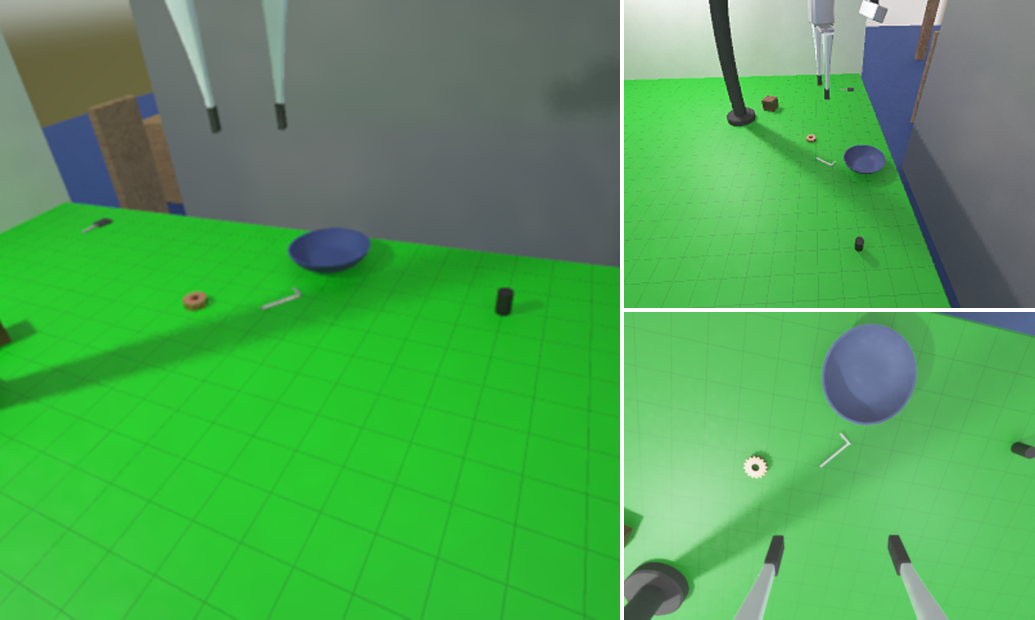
- distance camera the bowl at (869, 374)
Measure in cm. Round it.
- about 30 centimetres
- I want to know how far point (887, 453) is from the camera. Measure in cm. Round it.
- about 33 centimetres
- Between the hex key at (838, 450) and point (1032, 323), which is nearer the lens?
- the hex key at (838, 450)
